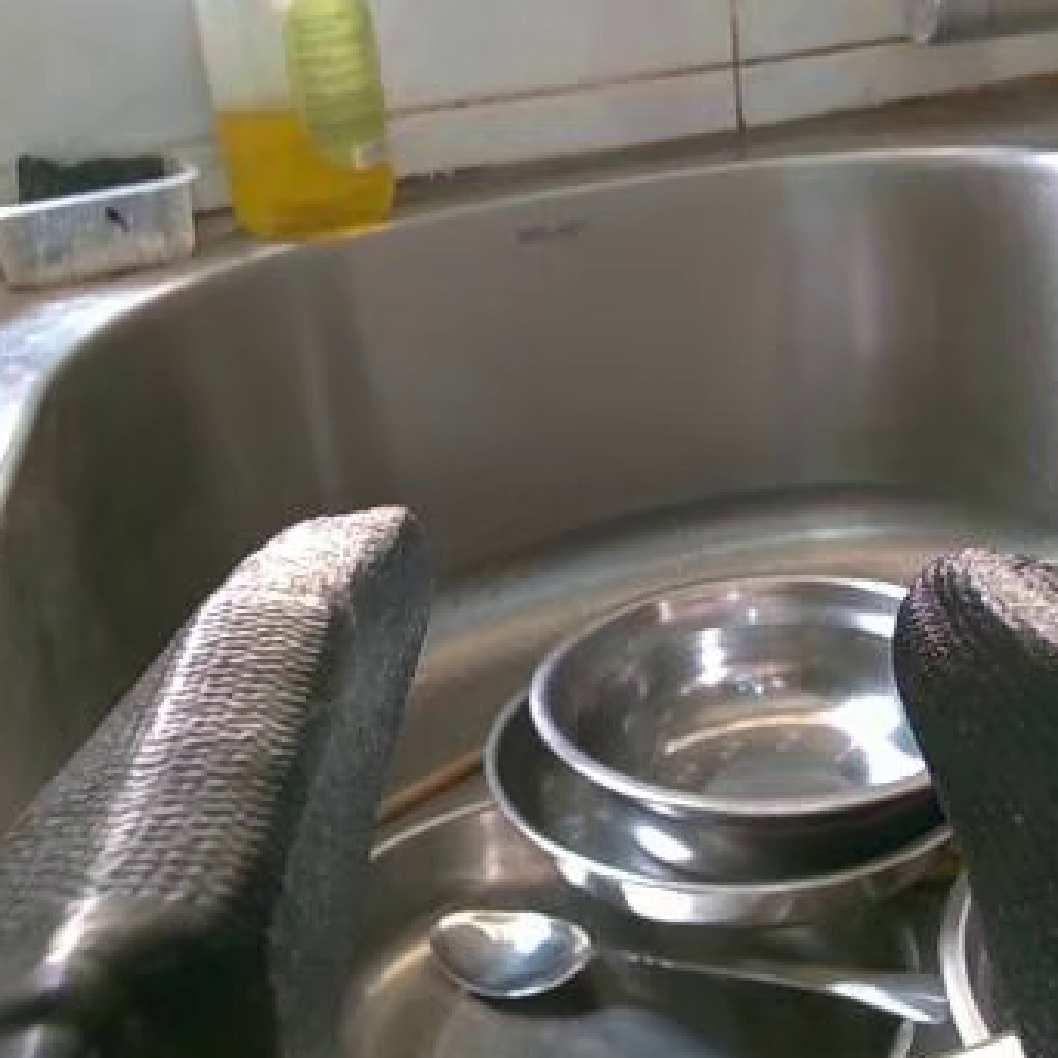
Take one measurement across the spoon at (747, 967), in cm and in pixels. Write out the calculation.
Real size ≈ 15.2 cm
Endpoints: (430, 951), (940, 977)
Apparent size = √((940 − 430)² + (977 − 951)²) = 511 px
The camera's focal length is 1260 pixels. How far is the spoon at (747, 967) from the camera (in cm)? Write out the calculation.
Depth = focal length × real size ÷ apparent size = 1260 × 15.2 ÷ 511 = 37.5 cm
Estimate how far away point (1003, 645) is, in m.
0.09
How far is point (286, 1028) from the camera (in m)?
0.06
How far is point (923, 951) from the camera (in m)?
0.35
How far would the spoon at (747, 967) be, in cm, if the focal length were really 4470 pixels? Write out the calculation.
Depth = focal length × real size ÷ apparent size = 4470 × 15.2 ÷ 511 = 133.0 cm
